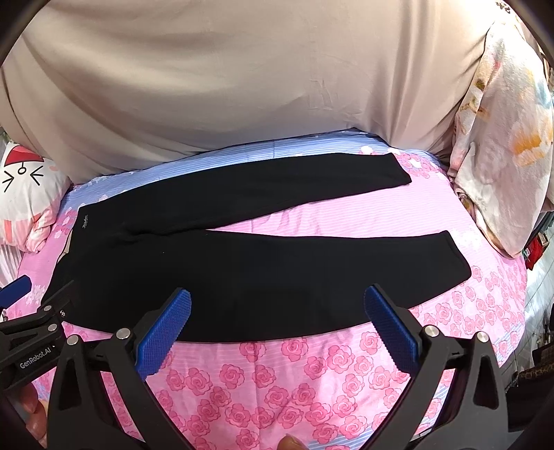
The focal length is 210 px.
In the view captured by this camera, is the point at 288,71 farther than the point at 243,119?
No

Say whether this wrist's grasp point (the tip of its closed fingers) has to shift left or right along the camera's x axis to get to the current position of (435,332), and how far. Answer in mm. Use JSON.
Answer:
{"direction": "right", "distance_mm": 63}

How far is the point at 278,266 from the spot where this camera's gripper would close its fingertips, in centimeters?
18.8

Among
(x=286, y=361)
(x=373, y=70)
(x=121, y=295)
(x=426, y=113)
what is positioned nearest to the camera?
(x=286, y=361)

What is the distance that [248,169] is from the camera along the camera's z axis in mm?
472

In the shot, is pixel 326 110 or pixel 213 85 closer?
pixel 213 85

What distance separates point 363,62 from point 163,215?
520 mm

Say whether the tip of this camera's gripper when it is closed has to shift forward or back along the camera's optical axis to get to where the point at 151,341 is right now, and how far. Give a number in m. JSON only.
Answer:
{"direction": "back", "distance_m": 0.065}

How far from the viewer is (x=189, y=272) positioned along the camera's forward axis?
313mm

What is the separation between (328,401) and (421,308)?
19.4cm

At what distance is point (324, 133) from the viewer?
0.552 m

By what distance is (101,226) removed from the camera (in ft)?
1.258

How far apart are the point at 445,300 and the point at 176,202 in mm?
545

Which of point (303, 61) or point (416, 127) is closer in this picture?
point (303, 61)

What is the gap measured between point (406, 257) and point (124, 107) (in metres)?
0.620

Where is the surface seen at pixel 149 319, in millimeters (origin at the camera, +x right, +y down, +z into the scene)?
(-56, 42, 75)

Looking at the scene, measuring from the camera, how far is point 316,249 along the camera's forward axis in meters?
0.333

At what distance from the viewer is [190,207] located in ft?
1.309

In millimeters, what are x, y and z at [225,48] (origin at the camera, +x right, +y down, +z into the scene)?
(-86, -310, 266)

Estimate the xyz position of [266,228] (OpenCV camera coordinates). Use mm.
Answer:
(-15, 5, 373)

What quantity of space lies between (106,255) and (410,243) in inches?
23.13

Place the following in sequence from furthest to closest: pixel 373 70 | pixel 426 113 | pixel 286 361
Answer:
1. pixel 426 113
2. pixel 373 70
3. pixel 286 361

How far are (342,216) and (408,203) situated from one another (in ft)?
0.543

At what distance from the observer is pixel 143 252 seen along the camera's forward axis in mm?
335

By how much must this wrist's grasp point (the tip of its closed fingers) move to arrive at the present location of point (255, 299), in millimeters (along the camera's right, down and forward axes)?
(-28, 67, 154)

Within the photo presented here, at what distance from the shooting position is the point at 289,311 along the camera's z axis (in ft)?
0.889

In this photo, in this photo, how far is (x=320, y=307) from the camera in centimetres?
27.2
